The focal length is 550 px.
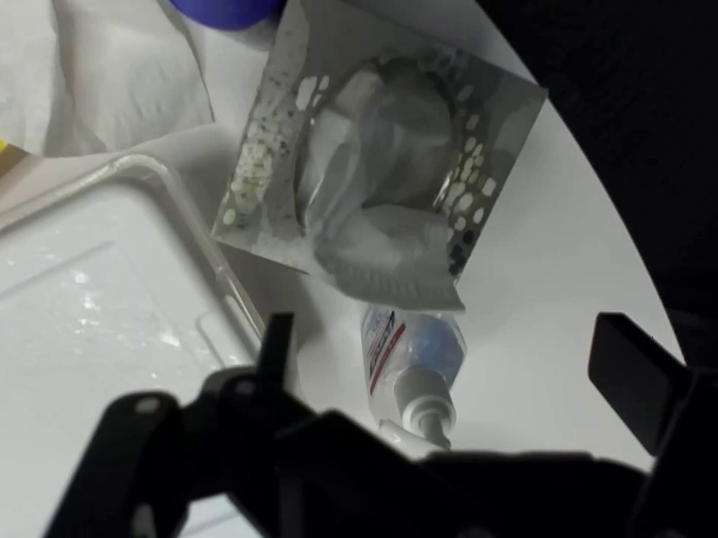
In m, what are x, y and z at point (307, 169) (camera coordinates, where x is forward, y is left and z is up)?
(0.226, 0.021, 0.041)

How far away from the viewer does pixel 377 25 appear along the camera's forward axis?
0.705 ft

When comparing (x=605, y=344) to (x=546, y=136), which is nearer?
(x=605, y=344)

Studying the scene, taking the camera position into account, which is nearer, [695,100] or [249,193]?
[249,193]

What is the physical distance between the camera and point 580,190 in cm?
37.4

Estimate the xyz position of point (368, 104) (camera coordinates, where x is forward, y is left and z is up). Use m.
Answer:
(0.212, -0.003, 0.064)

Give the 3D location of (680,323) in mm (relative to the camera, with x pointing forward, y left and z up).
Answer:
(1131, -647, -111)

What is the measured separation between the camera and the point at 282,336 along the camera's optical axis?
13.9 centimetres

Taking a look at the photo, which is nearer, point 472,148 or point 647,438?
point 647,438

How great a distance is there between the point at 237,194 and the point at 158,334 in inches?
3.14

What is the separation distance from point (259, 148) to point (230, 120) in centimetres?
13.5

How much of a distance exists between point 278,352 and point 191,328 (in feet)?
0.44

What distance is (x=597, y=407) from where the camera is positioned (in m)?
0.44

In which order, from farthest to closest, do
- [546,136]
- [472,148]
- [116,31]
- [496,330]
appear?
1. [496,330]
2. [546,136]
3. [116,31]
4. [472,148]

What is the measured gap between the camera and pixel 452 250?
24.1cm

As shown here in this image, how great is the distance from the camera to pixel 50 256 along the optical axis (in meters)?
0.24

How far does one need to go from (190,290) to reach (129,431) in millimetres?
154

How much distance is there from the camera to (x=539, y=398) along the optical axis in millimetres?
430

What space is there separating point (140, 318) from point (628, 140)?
1118mm

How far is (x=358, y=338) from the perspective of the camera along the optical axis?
15.90 inches

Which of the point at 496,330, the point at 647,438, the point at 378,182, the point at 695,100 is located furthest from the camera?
the point at 695,100

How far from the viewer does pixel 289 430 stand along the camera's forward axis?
94 millimetres

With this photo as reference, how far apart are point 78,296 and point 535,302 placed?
0.30 meters
